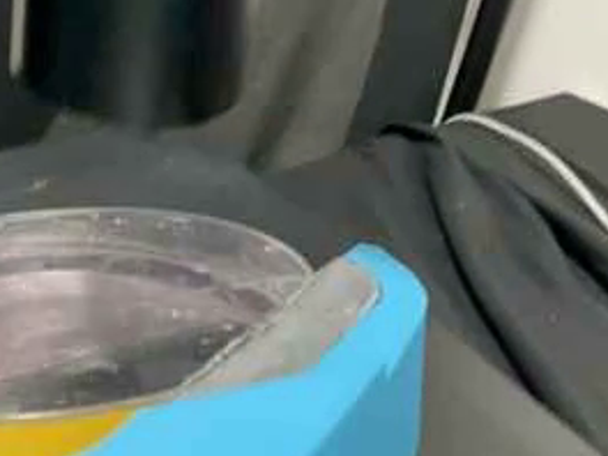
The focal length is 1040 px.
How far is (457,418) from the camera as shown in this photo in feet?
0.868

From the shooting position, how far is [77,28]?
0.589 feet

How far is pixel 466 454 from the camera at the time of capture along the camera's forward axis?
0.834 feet

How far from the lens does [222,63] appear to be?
0.618 ft

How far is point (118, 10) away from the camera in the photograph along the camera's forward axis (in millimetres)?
176

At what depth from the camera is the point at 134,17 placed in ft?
0.578

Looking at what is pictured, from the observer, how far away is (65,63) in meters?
0.184
